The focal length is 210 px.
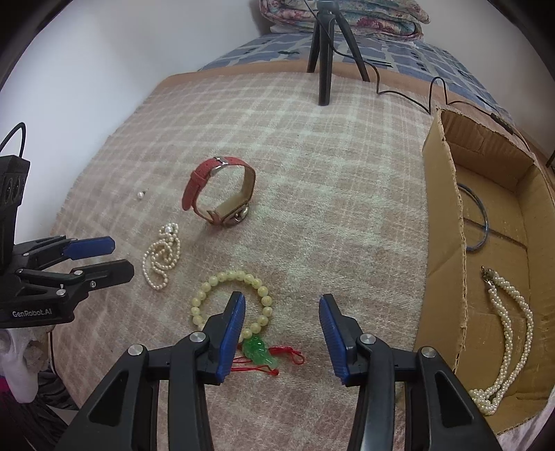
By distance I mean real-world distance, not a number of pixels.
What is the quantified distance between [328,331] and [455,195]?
11.1cm

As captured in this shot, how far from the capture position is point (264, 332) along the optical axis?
14.3cm

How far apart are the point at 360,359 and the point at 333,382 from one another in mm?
75

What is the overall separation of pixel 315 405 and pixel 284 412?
0.87 inches

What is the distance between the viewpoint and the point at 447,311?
0.085 m

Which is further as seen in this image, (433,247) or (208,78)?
(208,78)

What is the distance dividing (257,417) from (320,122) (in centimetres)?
30.5

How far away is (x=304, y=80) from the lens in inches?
11.65

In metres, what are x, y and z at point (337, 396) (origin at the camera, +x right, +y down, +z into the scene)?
(0.040, 0.106, 0.114)

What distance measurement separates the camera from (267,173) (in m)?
0.204

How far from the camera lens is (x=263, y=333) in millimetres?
143

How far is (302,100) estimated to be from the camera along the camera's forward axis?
26.3cm

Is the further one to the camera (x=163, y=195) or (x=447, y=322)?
(x=163, y=195)

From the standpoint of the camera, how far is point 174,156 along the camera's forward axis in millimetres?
249

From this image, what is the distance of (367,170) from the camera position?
0.616 feet

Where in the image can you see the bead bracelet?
[266,301]

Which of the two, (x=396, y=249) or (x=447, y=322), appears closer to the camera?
(x=447, y=322)

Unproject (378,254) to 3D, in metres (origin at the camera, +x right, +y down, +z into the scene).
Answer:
(0.077, 0.011, 0.152)
